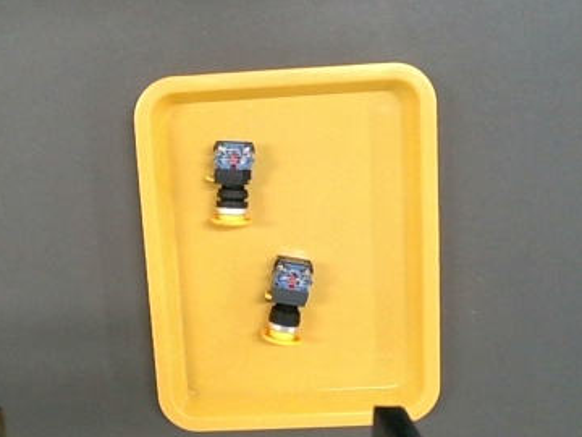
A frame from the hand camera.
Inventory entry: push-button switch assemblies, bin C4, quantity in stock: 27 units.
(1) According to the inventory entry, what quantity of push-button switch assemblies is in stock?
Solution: The inventory entry lists 27 units in stock.
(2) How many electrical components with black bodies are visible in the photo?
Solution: There are two such components.
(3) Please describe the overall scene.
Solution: A yellow tray with rounded corners holds separate components that have dark bodies and yellow ends. The tray rests on a plain grey surface, and part of a dark object is visible at the bottom edge of the photo.
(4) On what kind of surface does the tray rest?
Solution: The tray rests on a plain grey surface.
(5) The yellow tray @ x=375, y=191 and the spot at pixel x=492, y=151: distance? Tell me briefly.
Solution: approx 112 mm
